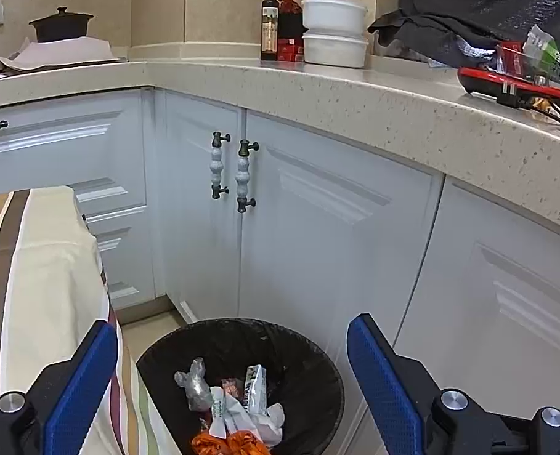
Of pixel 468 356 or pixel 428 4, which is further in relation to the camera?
pixel 428 4

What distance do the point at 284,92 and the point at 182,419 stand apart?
44.6 cm

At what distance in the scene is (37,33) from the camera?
0.804 m

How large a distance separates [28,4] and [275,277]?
1221mm

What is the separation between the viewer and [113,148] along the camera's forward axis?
822mm

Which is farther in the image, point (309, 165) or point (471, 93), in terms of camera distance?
point (471, 93)

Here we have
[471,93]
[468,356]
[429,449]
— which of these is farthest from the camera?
[471,93]

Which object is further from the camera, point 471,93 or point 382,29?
point 382,29

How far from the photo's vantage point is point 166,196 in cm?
89.4

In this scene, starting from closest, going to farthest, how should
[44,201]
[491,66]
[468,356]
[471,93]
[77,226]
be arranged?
[468,356] → [77,226] → [44,201] → [471,93] → [491,66]

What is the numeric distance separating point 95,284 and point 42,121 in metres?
0.555

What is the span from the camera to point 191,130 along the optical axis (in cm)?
71.0

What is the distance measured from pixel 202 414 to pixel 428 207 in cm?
39.9

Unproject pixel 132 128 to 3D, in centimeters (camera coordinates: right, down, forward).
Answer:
(-34.7, -23.9, 83.3)

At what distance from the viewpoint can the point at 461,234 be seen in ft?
1.069

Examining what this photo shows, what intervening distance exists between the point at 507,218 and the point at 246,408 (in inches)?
16.06

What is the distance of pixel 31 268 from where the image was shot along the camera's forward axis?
314 millimetres

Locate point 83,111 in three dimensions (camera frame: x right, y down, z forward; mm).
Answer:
(-434, -265, 737)

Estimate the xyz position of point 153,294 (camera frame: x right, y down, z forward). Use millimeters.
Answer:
(-376, 202, 1074)

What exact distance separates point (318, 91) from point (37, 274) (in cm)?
34.5

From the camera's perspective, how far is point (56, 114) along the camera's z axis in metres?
0.700

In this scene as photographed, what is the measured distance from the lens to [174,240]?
0.923 metres

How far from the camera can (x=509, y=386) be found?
29.5 cm
